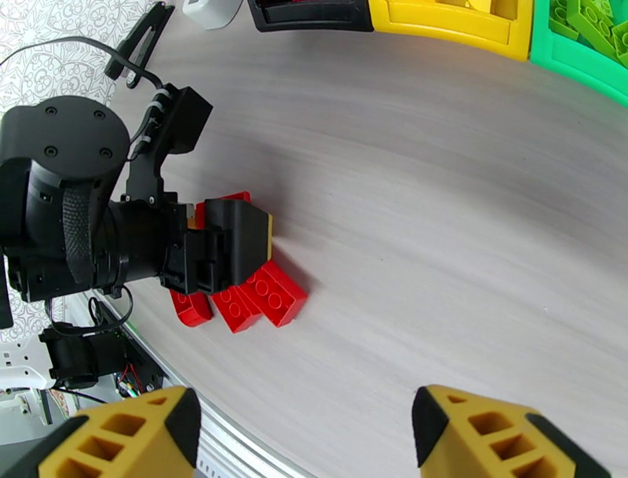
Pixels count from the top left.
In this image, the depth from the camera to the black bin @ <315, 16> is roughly 8.9 inches.
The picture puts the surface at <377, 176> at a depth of 9.6 inches.
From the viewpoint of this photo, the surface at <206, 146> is 13.1 inches away.
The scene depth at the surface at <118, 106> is 17.6 inches.
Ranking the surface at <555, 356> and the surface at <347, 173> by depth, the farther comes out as the surface at <347, 173>.
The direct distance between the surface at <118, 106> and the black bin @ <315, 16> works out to 15.6 inches.
